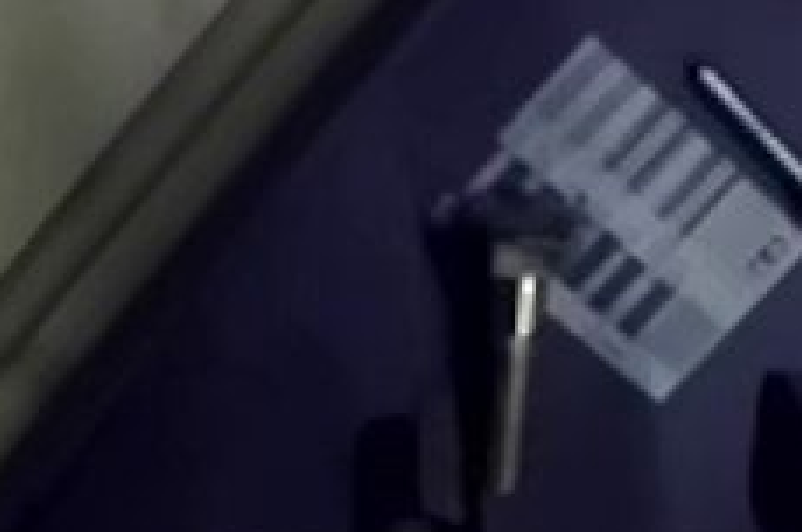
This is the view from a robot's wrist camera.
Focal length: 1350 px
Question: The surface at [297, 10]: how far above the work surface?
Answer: About 0.0cm

